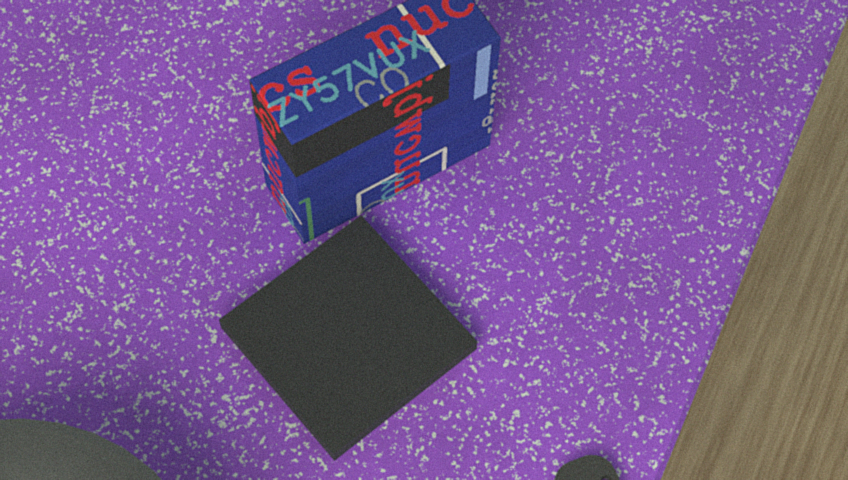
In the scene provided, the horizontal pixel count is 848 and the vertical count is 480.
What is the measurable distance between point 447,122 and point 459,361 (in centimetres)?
8.4

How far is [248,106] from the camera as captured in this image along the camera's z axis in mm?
624

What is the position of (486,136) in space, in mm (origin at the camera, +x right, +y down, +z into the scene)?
(23, -38, 608)

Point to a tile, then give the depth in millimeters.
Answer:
(348, 336), 575 millimeters

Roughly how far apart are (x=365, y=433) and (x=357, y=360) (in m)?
0.03

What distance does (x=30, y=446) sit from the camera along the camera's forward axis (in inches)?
20.91

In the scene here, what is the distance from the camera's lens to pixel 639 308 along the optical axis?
0.59m

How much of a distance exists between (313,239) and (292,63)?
0.264ft

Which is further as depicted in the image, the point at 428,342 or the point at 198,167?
the point at 198,167

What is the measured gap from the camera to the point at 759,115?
0.62m

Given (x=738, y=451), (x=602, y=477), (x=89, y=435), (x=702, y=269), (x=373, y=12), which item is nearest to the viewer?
(x=89, y=435)

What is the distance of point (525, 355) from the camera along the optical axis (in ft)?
1.91

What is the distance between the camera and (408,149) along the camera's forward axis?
22.89 inches

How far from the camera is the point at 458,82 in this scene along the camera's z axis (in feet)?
1.84

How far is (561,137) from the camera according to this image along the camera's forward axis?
620 mm

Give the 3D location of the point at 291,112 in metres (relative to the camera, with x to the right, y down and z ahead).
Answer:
(-0.043, -0.042, 0.536)

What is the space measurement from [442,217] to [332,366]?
0.07m

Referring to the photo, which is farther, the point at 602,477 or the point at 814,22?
the point at 814,22
